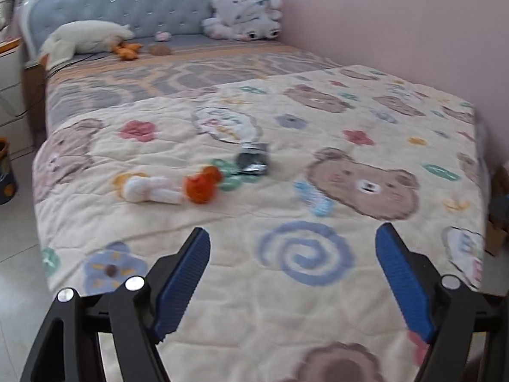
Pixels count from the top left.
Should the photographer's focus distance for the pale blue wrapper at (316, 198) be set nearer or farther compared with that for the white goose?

nearer

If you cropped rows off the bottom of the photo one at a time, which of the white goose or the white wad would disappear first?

the white wad

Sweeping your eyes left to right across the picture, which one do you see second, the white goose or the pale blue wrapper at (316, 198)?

the pale blue wrapper

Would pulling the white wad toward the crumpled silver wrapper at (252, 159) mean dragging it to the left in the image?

no

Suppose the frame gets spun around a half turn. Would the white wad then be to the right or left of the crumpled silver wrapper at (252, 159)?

right

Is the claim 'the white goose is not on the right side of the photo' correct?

yes

